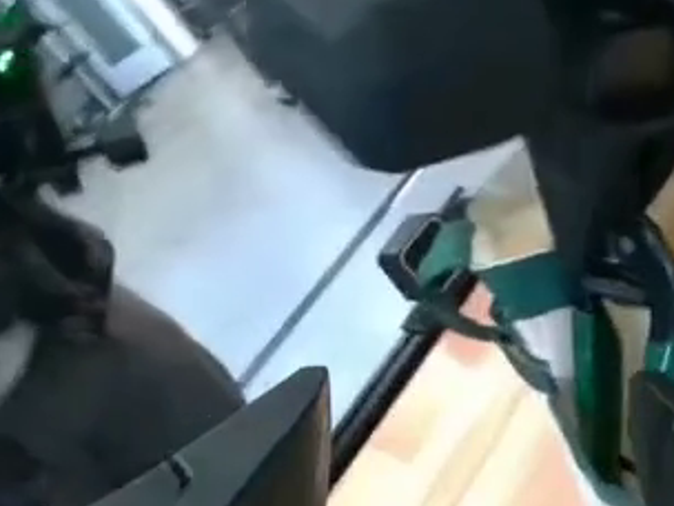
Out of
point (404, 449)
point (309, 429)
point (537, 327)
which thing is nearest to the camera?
point (309, 429)

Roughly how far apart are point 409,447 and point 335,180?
2666 millimetres

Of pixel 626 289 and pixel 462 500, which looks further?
pixel 462 500

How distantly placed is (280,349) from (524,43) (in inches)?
88.34

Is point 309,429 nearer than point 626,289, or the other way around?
point 309,429

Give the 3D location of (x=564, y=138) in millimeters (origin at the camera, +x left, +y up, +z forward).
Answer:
(-60, 30, 186)

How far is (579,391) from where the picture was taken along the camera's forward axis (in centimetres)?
23.1

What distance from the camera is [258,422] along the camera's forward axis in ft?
0.279

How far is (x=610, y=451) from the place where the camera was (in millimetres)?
232

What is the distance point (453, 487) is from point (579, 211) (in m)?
0.223

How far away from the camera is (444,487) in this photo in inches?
14.86

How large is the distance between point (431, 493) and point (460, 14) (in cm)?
31.2

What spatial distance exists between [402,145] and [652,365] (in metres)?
0.122

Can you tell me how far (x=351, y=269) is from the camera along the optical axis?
7.972 feet

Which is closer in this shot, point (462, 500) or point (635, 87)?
point (635, 87)

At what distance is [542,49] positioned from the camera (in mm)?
122

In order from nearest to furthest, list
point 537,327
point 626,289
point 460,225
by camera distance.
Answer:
point 626,289
point 537,327
point 460,225

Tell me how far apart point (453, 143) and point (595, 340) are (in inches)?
4.86

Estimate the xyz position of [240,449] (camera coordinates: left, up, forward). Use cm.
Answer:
(1.0, -2.1, 7.7)

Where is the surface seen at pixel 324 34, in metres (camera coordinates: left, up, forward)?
(0.002, 0.036, 0.120)

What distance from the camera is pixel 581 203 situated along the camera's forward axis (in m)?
0.196

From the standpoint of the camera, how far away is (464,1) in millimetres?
119

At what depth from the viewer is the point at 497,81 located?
0.120 metres
